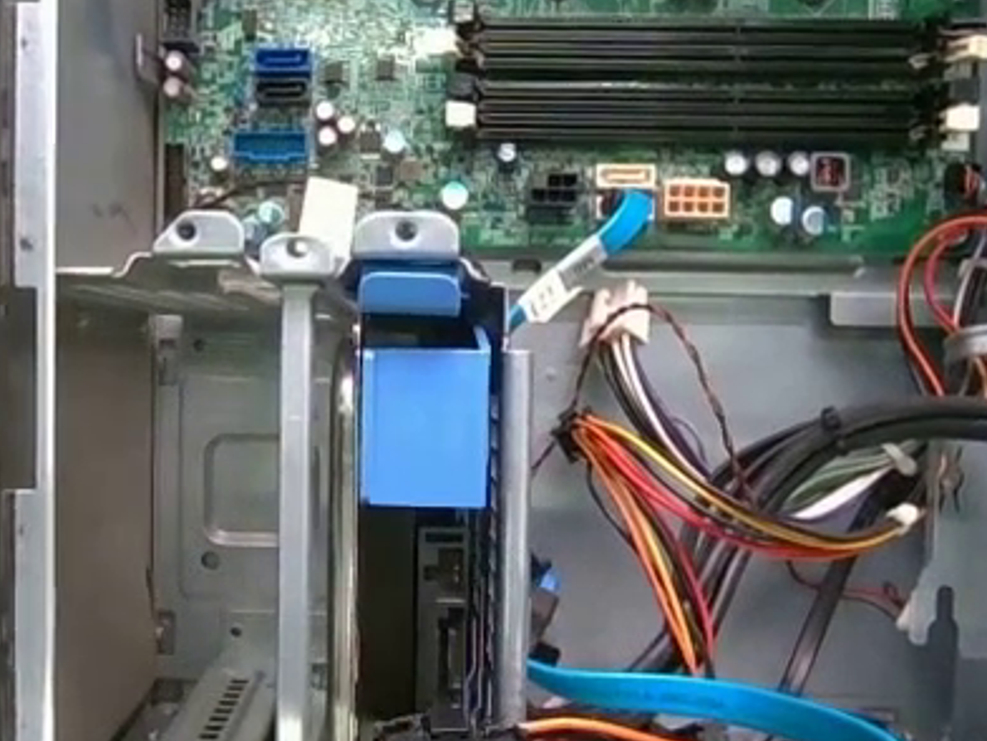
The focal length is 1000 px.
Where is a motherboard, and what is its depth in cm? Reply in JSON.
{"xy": [502, 6], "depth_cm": 30.3}
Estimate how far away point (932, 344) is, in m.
0.300
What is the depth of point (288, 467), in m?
0.172
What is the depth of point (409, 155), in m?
0.305
